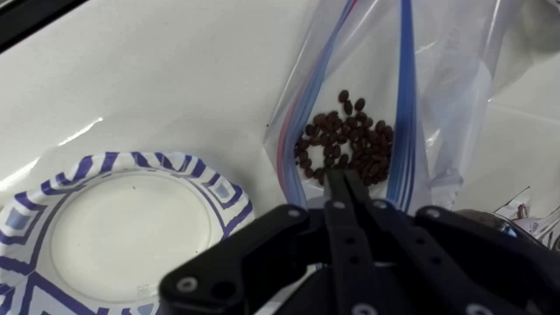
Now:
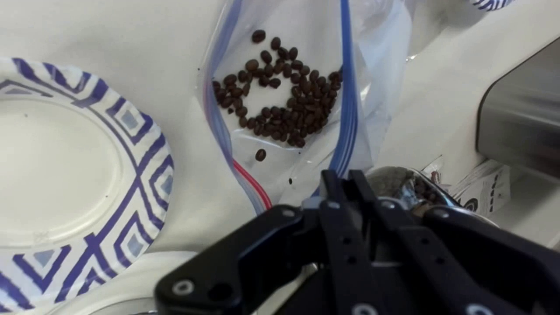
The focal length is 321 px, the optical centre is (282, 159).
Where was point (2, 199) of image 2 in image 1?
[114, 259]
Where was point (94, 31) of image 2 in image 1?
[189, 109]
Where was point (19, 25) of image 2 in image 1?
[130, 113]
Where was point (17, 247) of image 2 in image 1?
[124, 301]
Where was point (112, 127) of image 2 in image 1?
[205, 195]
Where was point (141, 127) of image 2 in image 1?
[232, 197]
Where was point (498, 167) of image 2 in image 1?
out of view
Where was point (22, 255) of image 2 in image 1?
[128, 309]
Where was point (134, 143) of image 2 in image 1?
[223, 208]
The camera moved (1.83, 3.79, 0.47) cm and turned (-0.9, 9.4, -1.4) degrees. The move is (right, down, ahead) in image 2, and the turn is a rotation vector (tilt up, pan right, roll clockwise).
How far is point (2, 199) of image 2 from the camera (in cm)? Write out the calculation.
In image 1: (114, 259)
Lens distortion: small
Corrected for the turn = (114, 259) rotated by (0.9, -9.4, 1.4) degrees = (38, 259)
Shift in y = 259 - 199 = 60 px
Pixels from centre = 259 - 159 = 100 px
Depth = (focal length × move down - pixels from centre × move ahead) / shift = (321 × 3.79 - 100 × 0.47) / 60 = (1216.59 - 47) / 60 = 1169.59 / 60 = 19.5 cm
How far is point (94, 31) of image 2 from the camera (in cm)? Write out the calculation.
In image 1: (189, 109)
Lens distortion: small
Corrected for the turn = (189, 109) rotated by (0.9, -9.4, 1.4) degrees = (130, 97)
Shift in y = 97 - 31 = 66 px
Pixels from centre = 97 - 159 = -62 px
Depth = (focal length × move down - pixels from centre × move ahead) / shift = (321 × 3.79 - (-62) × 0.47) / 66 = (1216.59 - (-29.14)) / 66 = 1245.73 / 66 = 18.9 cm
